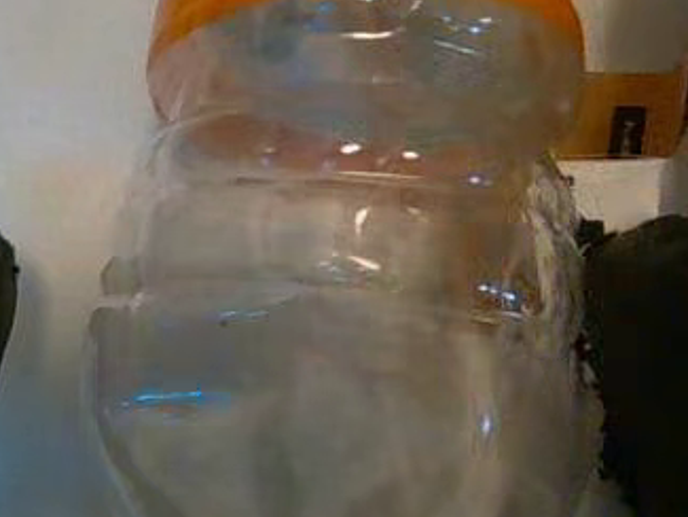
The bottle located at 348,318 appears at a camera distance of 85 mm.
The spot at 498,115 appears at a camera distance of 90 mm.
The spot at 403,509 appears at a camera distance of 83 mm.
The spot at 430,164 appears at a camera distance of 89 mm.
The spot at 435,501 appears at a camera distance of 83 mm.
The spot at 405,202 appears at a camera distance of 87 mm.
